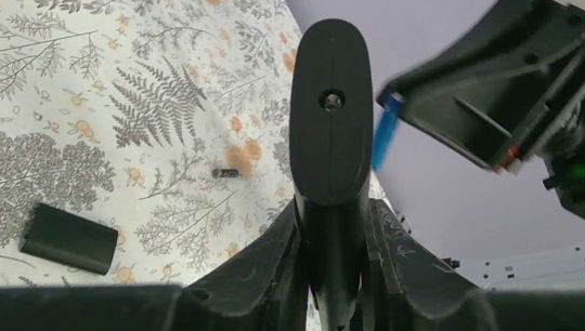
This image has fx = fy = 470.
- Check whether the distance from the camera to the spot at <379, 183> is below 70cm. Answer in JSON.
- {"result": false}
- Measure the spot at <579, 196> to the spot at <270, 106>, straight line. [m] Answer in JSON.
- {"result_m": 0.442}
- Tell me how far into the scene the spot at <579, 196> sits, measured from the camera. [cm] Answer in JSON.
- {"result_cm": 34.5}
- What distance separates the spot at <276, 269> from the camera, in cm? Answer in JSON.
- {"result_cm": 8.8}
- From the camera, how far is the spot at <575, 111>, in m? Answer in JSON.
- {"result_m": 0.286}
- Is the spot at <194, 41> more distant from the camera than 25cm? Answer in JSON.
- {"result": true}
